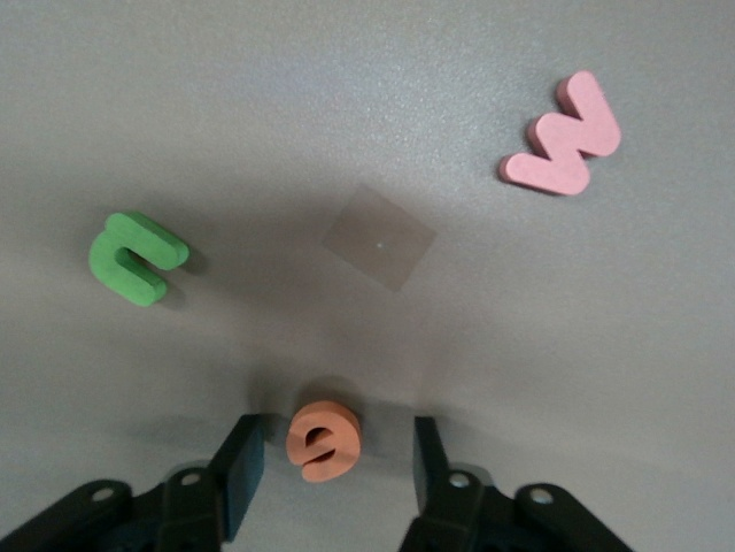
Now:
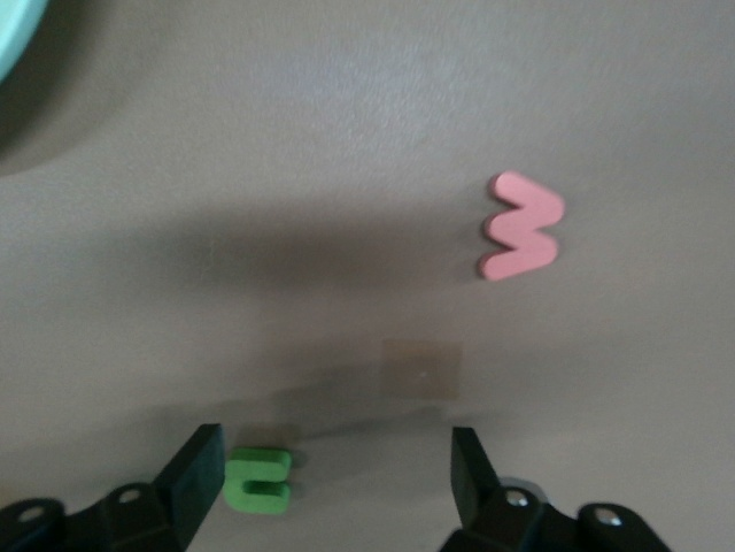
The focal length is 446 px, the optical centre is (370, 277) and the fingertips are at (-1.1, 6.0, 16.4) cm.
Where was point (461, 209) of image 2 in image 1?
[516, 93]
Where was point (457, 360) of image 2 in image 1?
[422, 250]
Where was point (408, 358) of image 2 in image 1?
[374, 217]
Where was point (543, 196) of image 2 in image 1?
[608, 118]
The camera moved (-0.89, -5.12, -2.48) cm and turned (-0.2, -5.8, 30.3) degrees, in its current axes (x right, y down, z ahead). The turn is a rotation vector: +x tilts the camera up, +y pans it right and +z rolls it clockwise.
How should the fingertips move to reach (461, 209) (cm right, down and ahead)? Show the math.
In image 1: (516, 93)
Lens distortion: small
Without the rotation = (516, 93) rotated by (0.2, 5.8, -30.3) degrees = (447, 25)
Shift in y = 25 - 209 = -184 px
Pixels from centre = 25 - 277 = -252 px
Depth = (focal length * move down - pixels from centre * move ahead) / shift = (446 * (-5.12) - (-252) * (-2.48)) / (-184) = (-2283.52 - 624.96) / (-184) = -2908.48 / (-184) = 15.8 cm
Right of the camera = (x - centre x) * depth / focal length = (461 - 370) * 15.8 / 446 = 3.2 cm
Down from the camera = (y - centre y) * depth / focal length = (209 - 277) * 15.8 / 446 = -2.4 cm
Offset = (right, down, depth) - fingertips = (3.2, -2.4, 15.8) - (-1.1, 6.0, 16.4) = (4.3, -8.4, -0.6) cm
Between the fingers? no
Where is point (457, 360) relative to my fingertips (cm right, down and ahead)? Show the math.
In image 1: (422, 250)
Lens distortion: small
Without the rotation = (422, 250) rotated by (0.2, 5.8, -30.3) degrees = (445, 213)
Shift in y = 213 - 360 = -147 px
Pixels from centre = 213 - 277 = -64 px
Depth = (focal length * move down - pixels from centre * move ahead) / shift = (446 * (-5.12) - (-64) * (-2.48)) / (-147) = (-2283.52 - 158.72) / (-147) = -2442.24 / (-147) = 16.6 cm
Right of the camera = (x - centre x) * depth / focal length = (457 - 370) * 16.6 / 446 = 3.2 cm
Down from the camera = (y - centre y) * depth / focal length = (360 - 277) * 16.6 / 446 = 3.1 cm
Offset = (right, down, depth) - fingertips = (3.2, 3.1, 16.6) - (-1.1, 6.0, 16.4) = (4.3, -2.9, 0.2) cm
Between the fingers? no
